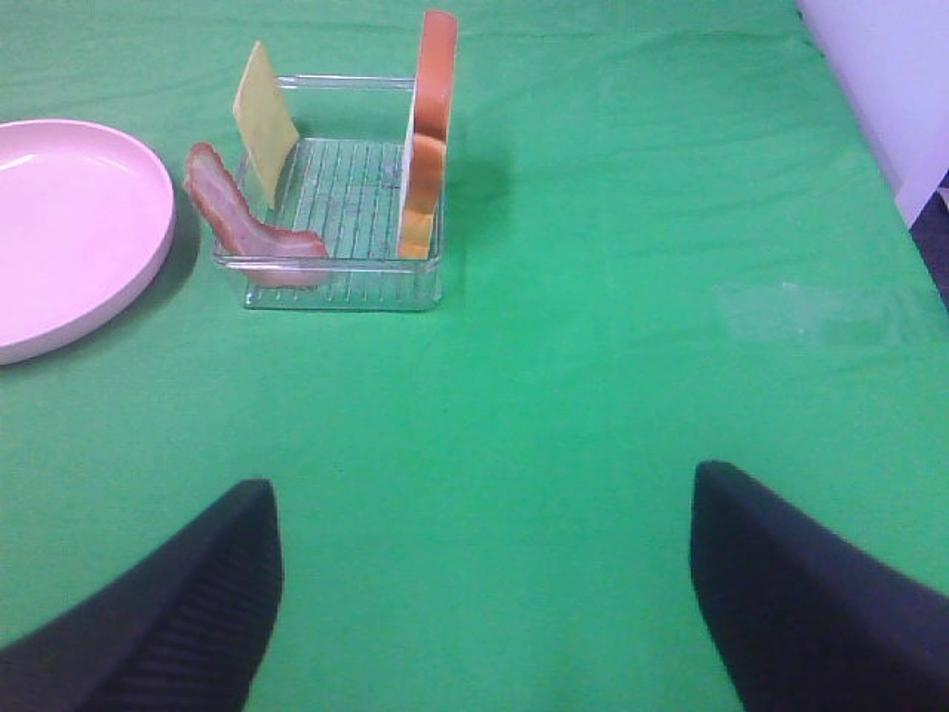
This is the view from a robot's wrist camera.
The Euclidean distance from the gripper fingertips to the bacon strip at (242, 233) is 0.37 m.
